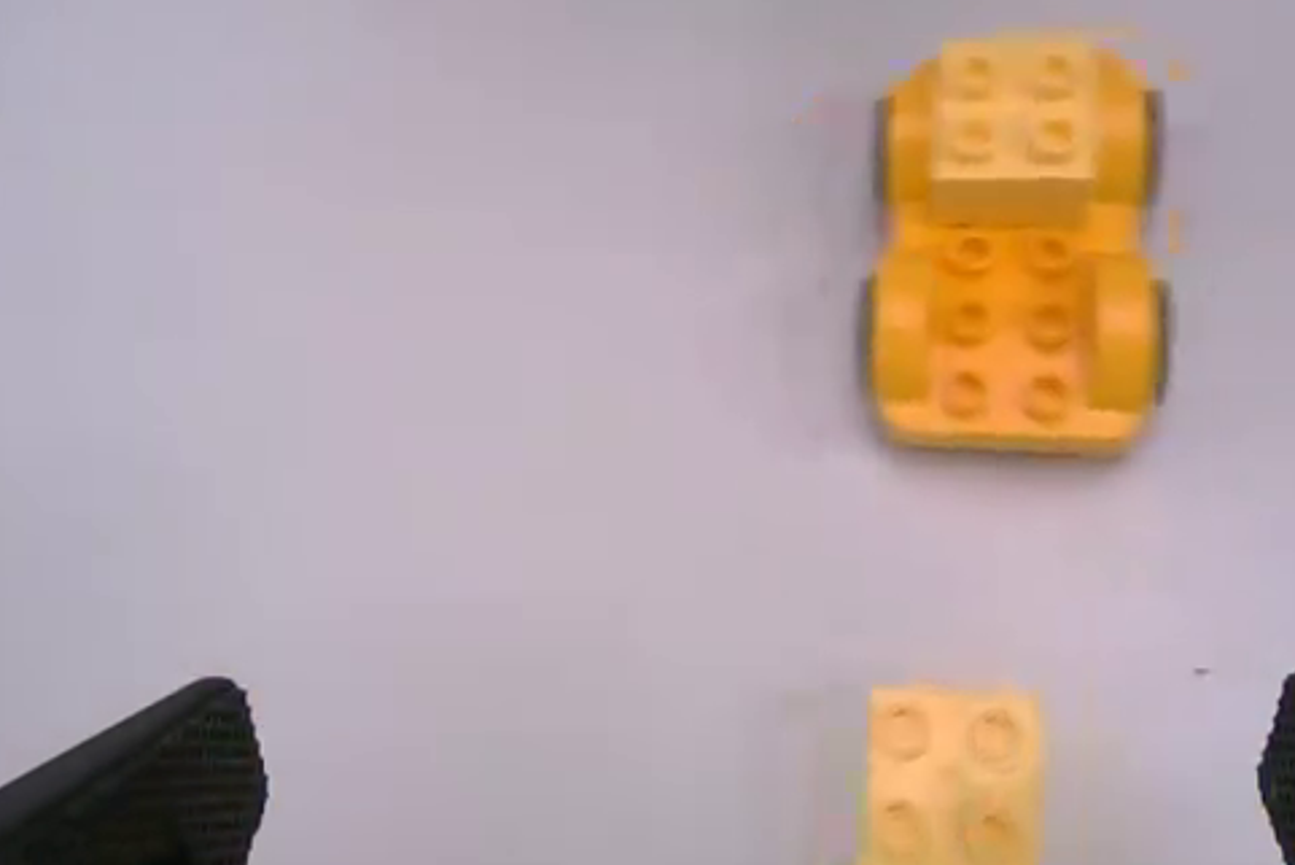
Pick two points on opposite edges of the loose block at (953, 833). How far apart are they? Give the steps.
True size: about 3.1 cm
Edges: (861, 830), (1041, 836)
Apparent size = sqrt((1041 - 861)^2 + (836 - 830)^2) = 180 px
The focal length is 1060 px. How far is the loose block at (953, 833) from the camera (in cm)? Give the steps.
Distance = focal length * true size / apparent size = 1060 * 3.1 / 180 = 18.3 cm
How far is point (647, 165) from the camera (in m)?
0.280
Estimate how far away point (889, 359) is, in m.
0.214
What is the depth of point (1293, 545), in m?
0.209
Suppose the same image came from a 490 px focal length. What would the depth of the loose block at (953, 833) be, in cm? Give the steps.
Distance = focal length * true size / apparent size = 490 * 3.1 / 180 = 8.4 cm
